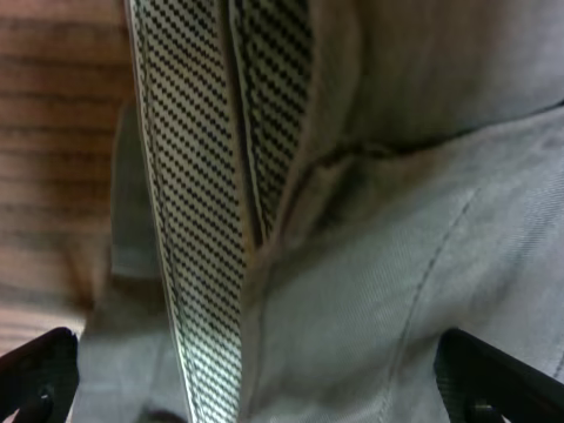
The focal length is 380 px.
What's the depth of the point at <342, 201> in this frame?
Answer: 9.8 cm from the camera.
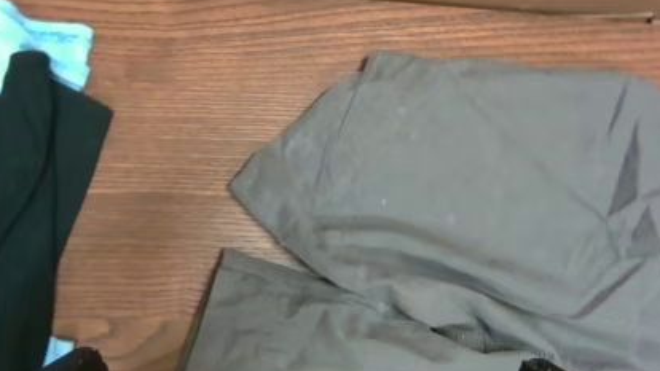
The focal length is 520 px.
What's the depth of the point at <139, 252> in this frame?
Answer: 36.3 cm from the camera.
